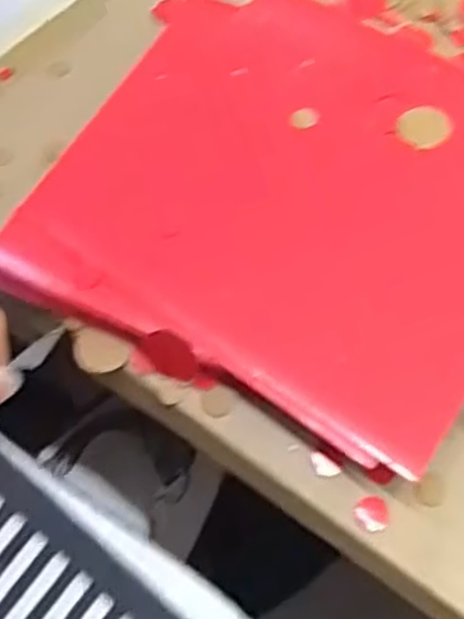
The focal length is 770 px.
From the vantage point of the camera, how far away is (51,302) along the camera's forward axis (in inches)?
15.43

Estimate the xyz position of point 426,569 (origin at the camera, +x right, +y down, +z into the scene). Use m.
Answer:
(0.082, 0.106, 0.343)

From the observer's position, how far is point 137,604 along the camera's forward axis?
0.881 ft

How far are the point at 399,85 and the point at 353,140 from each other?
0.168 feet

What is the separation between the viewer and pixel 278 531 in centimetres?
64.0

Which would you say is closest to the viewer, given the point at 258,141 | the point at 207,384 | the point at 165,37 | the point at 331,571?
the point at 207,384

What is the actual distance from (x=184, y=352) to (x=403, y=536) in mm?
124

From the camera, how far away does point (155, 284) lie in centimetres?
38.2

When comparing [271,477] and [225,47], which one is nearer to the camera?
[271,477]

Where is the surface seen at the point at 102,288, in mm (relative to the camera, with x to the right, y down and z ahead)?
(-62, -12, 384)

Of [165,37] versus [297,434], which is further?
[165,37]

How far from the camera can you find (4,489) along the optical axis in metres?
0.278

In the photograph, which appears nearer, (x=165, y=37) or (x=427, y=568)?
(x=427, y=568)

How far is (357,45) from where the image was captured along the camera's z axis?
18.14 inches

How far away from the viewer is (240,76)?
0.451 m

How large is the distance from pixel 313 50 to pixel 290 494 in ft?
0.850

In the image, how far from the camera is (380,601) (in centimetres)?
59.4

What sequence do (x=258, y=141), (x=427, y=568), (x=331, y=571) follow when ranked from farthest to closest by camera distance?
1. (x=331, y=571)
2. (x=258, y=141)
3. (x=427, y=568)

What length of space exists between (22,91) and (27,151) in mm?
53

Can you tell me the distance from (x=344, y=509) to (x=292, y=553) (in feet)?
0.985

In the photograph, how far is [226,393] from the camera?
1.227 feet

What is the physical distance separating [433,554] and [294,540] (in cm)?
30.6

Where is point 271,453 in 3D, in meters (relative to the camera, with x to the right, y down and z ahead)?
(0.019, 0.062, 0.365)
